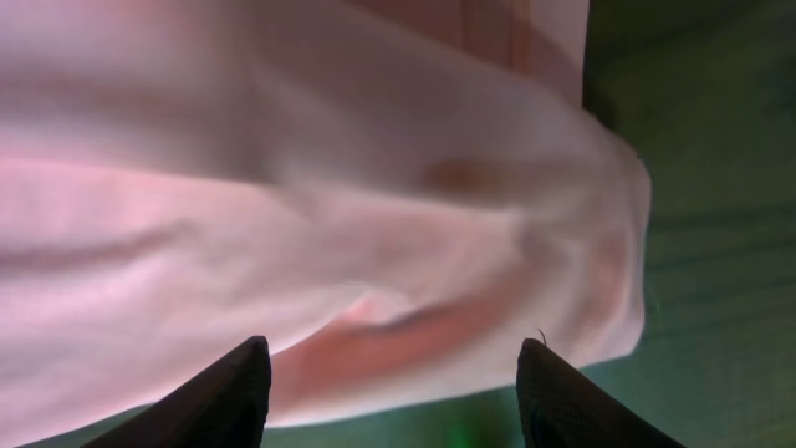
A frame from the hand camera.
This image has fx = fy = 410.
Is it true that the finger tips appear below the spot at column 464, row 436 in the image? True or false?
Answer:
false
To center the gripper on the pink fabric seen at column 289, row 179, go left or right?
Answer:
left
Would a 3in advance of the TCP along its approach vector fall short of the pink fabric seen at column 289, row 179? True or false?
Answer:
false
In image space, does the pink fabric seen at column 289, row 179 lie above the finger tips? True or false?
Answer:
true
